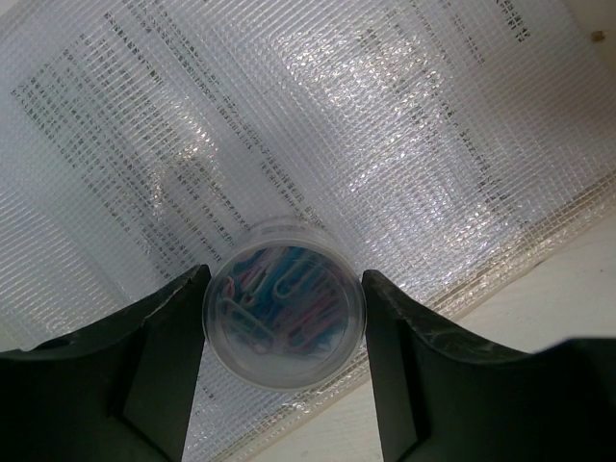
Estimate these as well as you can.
1. Tell me the distance from the viewpoint to the spot at pixel x=404, y=216. Answer in a sentence.
The z-distance from the camera to the spot at pixel x=404, y=216 is 181mm.
2. Pick the nearer of the spot at pixel x=131, y=263 and the spot at pixel x=155, y=307. Answer in a sentence.
Depth-wise, of the spot at pixel x=131, y=263 and the spot at pixel x=155, y=307, the nearer is the spot at pixel x=155, y=307.
3. What's the distance from my viewpoint to the spot at pixel x=546, y=191? Answer in a sentence.
The distance from the camera to the spot at pixel x=546, y=191 is 181mm.
4. What's the camera's distance to the spot at pixel x=457, y=256? Answer in a sentence.
The spot at pixel x=457, y=256 sits 185mm from the camera.
5. Calculate the distance from the spot at pixel x=457, y=256 to the spot at pixel x=155, y=307. Answer in a sentence.
The distance separating the spot at pixel x=457, y=256 and the spot at pixel x=155, y=307 is roughly 144mm.
